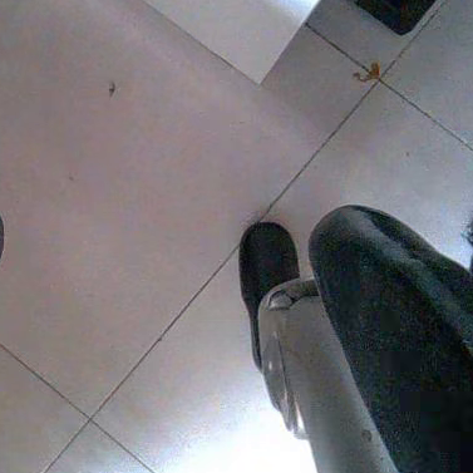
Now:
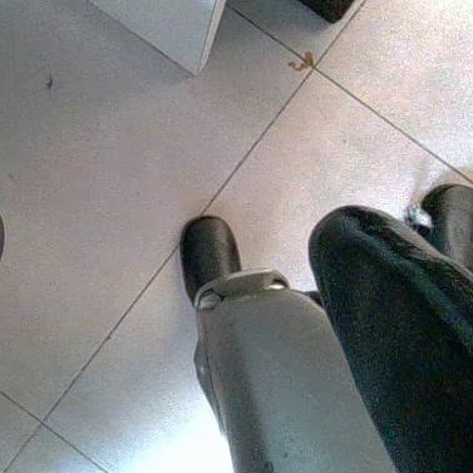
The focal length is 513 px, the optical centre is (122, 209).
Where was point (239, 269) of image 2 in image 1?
[297, 275]
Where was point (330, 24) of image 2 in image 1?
[399, 36]
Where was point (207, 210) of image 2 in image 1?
[265, 216]
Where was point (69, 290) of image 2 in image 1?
[123, 291]
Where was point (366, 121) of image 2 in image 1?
[431, 134]
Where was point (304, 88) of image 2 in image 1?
[368, 99]
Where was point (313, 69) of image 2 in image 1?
[378, 81]
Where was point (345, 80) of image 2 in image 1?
[411, 93]
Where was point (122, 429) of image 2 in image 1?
[169, 430]
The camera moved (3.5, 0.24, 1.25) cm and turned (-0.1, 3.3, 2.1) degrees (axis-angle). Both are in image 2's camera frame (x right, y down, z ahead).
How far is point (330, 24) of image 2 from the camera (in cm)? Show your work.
Match in image 1: (399, 36)
Lens distortion: small
With the camera's turn undone = (399, 36) rotated by (0.1, -3.3, -2.1) degrees = (356, 31)
Disparity in x = 356 - 330 = 26 px
Pixels from centre = 356 - 122 = 234 px
Depth = (focal length · move right - pixels from centre · move ahead) / disparity = (513 · 3.5 - 234 · 1.25) / 26 = (1795.5 - 292.5) / 26 = 1503 / 26 = 57.8 cm
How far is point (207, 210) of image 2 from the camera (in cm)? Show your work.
Match in image 1: (265, 216)
Lens distortion: small
With the camera's turn undone = (265, 216) rotated by (0.1, -3.3, -2.1) degrees = (234, 210)
Disparity in x = 234 - 207 = 27 px
Pixels from centre = 234 - 122 = 112 px
Depth = (focal length · move right - pixels from centre · move ahead) / disparity = (513 · 3.5 - 112 · 1.25) / 27 = (1795.5 - 140) / 27 = 1655.5 / 27 = 61.3 cm
